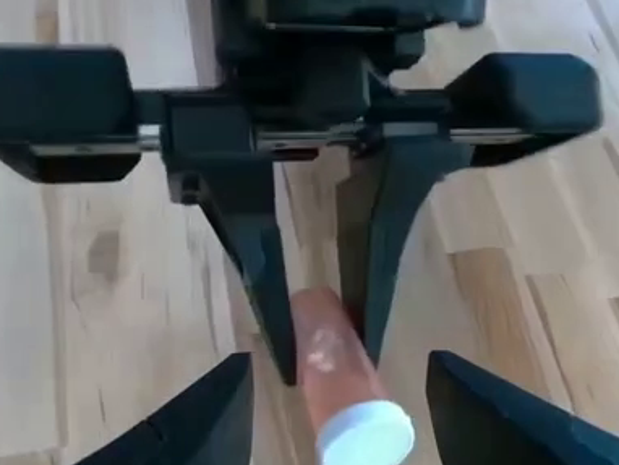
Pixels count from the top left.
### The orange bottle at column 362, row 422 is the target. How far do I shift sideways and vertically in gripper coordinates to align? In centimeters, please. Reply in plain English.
The alignment correction needed for the orange bottle at column 362, row 422 in the gripper's frame is 0.6 cm to the right and 2.4 cm down.

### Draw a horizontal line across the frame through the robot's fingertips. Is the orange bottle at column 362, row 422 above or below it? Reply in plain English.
The orange bottle at column 362, row 422 appears below the robot's fingertips in the frame.

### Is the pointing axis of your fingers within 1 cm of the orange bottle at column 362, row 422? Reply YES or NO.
NO

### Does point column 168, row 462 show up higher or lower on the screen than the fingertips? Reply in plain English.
In the frame, point column 168, row 462 appears lower than the fingertips.

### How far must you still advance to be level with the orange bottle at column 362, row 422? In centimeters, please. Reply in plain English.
Along the tool axis, the orange bottle at column 362, row 422 sits beyond the tool tip by 1.6 cm.

